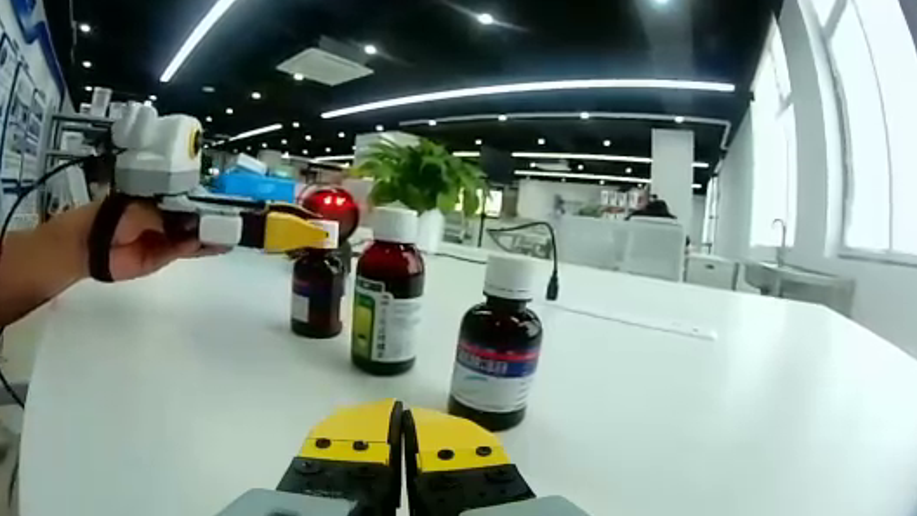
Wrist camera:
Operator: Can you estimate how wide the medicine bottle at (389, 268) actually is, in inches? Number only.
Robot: 1.8
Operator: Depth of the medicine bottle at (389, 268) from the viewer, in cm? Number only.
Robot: 24.1
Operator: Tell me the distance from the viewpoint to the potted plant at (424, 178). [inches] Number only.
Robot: 37.6
